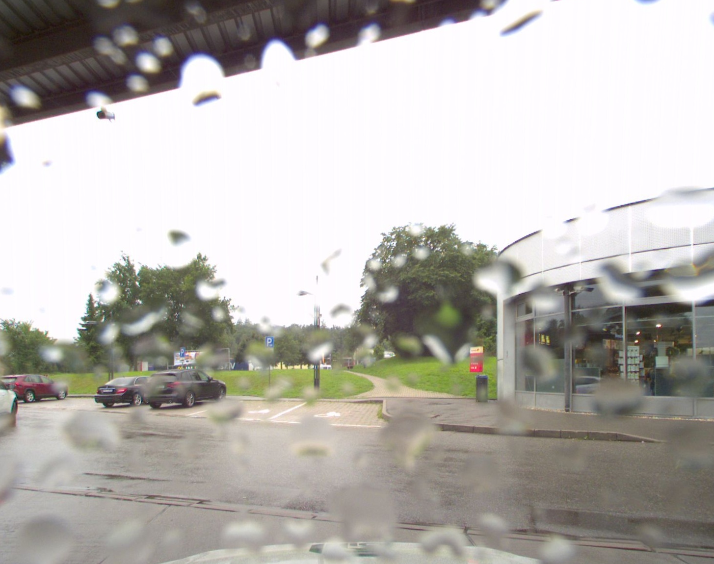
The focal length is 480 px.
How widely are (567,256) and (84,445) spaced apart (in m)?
13.1

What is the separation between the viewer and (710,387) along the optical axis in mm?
11817

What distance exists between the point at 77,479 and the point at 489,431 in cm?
792

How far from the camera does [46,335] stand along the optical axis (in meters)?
72.2

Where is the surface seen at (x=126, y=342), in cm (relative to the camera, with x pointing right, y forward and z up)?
(-2567, 5185, -659)

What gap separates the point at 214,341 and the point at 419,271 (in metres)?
28.7

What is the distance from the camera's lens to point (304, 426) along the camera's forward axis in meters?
12.1

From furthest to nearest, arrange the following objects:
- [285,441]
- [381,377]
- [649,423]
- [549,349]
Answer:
[381,377] → [549,349] → [649,423] → [285,441]

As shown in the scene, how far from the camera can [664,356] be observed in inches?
484

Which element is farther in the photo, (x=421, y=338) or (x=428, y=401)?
(x=421, y=338)

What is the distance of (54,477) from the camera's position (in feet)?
20.5

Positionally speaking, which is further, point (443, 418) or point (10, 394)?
point (10, 394)

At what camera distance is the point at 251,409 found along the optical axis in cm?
1749

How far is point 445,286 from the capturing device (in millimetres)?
42522

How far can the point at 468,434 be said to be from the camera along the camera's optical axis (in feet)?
33.2

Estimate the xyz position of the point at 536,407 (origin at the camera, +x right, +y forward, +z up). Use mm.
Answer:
(5699, 14903, -3965)

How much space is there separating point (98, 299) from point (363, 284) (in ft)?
98.4

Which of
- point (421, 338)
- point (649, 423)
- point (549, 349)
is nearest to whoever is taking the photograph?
point (649, 423)

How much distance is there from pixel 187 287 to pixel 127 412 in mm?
32854

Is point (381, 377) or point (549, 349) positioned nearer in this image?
point (549, 349)

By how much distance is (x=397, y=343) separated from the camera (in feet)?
177

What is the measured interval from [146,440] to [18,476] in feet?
11.8

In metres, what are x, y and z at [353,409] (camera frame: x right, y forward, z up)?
(-0.15, 16.49, -4.49)
